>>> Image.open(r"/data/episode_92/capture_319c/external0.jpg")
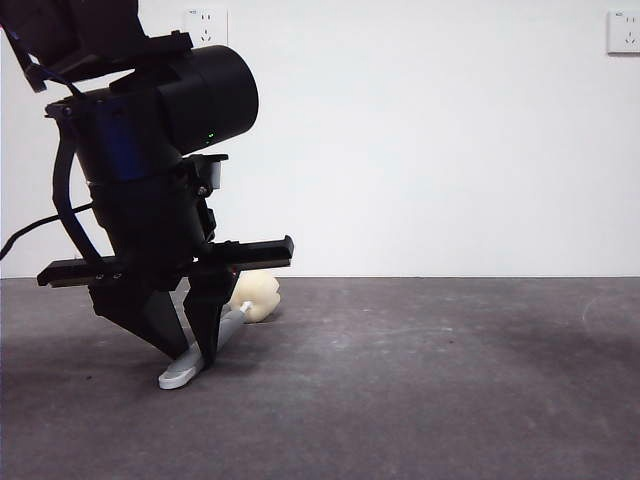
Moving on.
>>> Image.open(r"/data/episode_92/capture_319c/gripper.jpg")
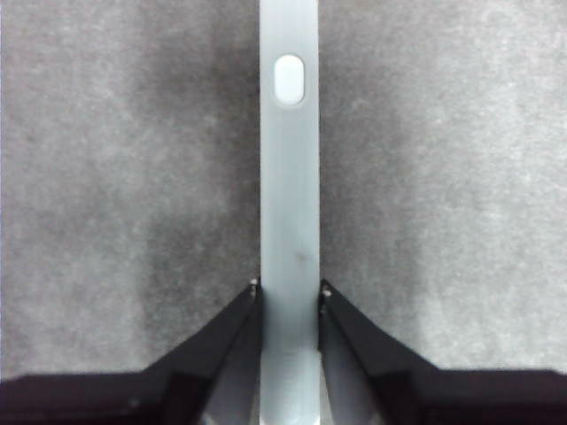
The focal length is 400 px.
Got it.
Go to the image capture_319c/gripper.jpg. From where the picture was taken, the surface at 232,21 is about 15 cm away.
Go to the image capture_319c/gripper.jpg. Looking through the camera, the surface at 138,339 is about 13 cm away.
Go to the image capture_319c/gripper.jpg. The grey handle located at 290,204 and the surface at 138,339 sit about 7 cm from each other.
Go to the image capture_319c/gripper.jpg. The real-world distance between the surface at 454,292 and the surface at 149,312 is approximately 11 cm.
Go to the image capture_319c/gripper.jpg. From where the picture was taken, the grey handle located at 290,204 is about 12 cm away.
